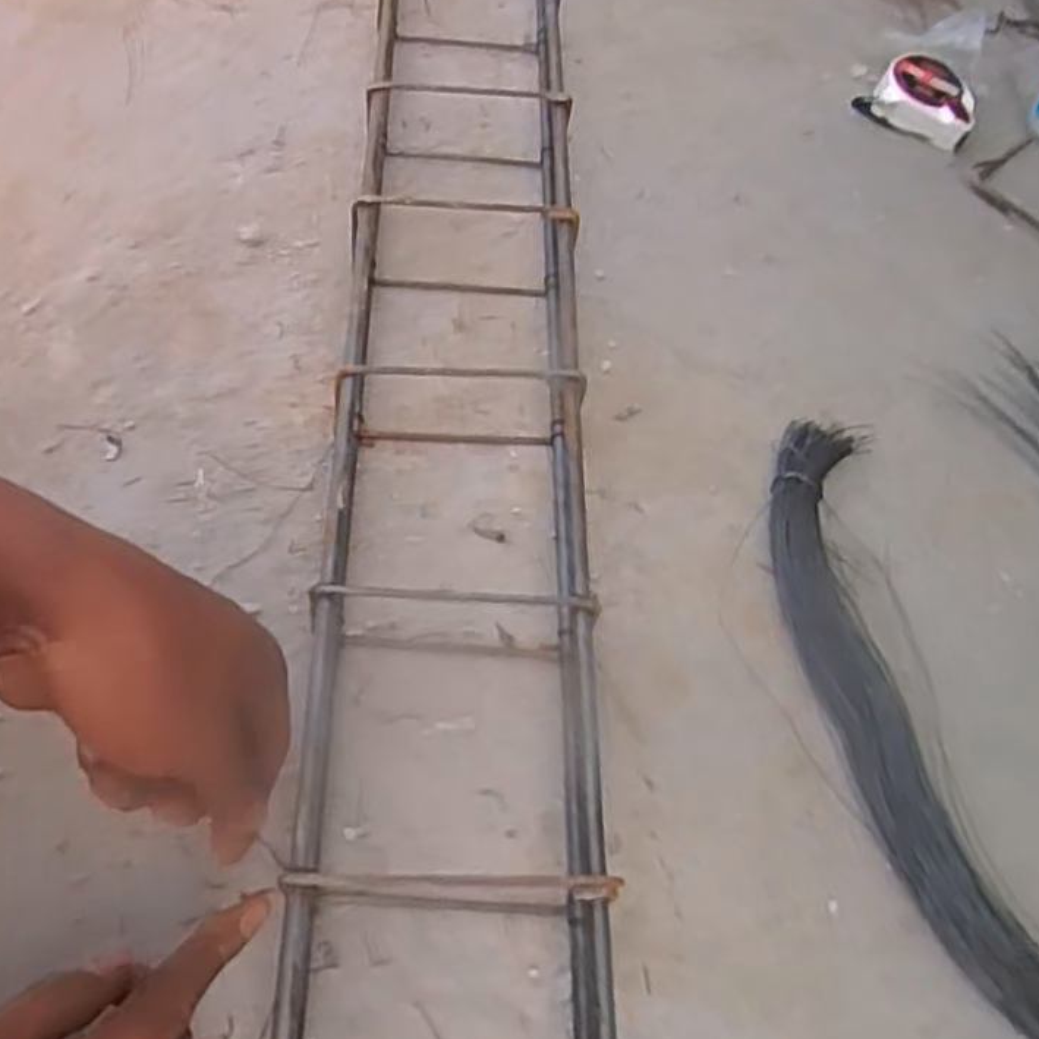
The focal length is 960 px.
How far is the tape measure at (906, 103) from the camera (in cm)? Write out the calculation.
Opposite edges: (853, 98), (963, 142)
True size ~ 9.6 cm
Size in pixels = sqrt((963 - 853)**2 + (142 - 98)**2) = 118 px
Depth = focal length * true size / size in pixels = 960 * 9.6 / 118 = 78.1 cm
